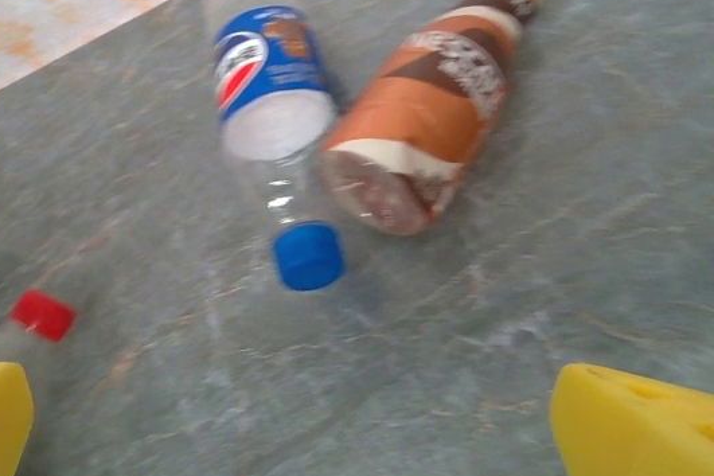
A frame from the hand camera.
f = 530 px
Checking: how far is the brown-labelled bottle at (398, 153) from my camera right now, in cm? Around 20.2 centimetres.
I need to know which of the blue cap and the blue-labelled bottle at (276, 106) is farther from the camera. The blue-labelled bottle.
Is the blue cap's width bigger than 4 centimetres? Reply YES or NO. NO.
